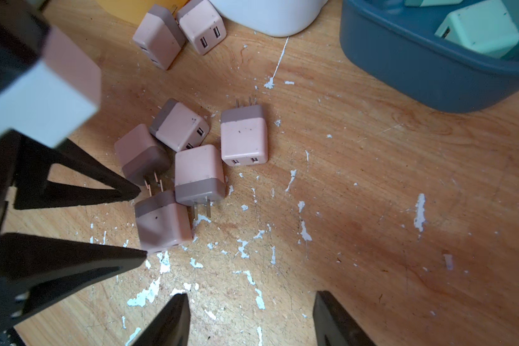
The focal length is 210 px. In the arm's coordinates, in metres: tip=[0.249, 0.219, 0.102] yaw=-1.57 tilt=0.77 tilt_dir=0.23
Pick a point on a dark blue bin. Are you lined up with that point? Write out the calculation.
Dark blue bin: at (451, 78)
Going straight down, the gripper lands at: (275, 278)
Gap right in the picture ≈ 0.127 m
Gap up in the picture ≈ 0.126 m
Picture right, in the arm's axes = (cos(yaw), sin(yaw)) = (cos(-1.57), sin(-1.57)) = (0.001, -1.000)
Picture up, in the arm's axes = (-sin(yaw), cos(yaw)) = (1.000, 0.001)
Move = gap right × picture right + gap up × picture up = 0.127 × (0.001, -1.000) + 0.126 × (1.000, 0.001) = (0.126, -0.127) m
New position = tip + move = (0.249, 0.219) + (0.126, -0.127) = (0.375, 0.092) m
Distance to move = √(0.126² + (-0.127)²) = 0.179 m
Lined up (within 0.02 m)? 0.179 ≥ 0.02, so no
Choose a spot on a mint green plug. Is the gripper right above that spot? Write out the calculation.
Mint green plug: at (493, 27)
Going straight down, the gripper lands at: (275, 278)
Gap right in the picture ≈ 0.170 m
Gap up in the picture ≈ 0.171 m
Picture right, in the arm's axes = (cos(yaw), sin(yaw)) = (cos(-1.57), sin(-1.57)) = (0.001, -1.000)
Picture up, in the arm's axes = (-sin(yaw), cos(yaw)) = (1.000, 0.001)
Move = gap right × picture right + gap up × picture up = 0.170 × (0.001, -1.000) + 0.171 × (1.000, 0.001) = (0.171, -0.170) m
New position = tip + move = (0.249, 0.219) + (0.171, -0.170) = (0.420, 0.049) m
Distance to move = √(0.171² + (-0.170)²) = 0.241 m
Lined up (within 0.02 m)? 0.241 ≥ 0.02, so no
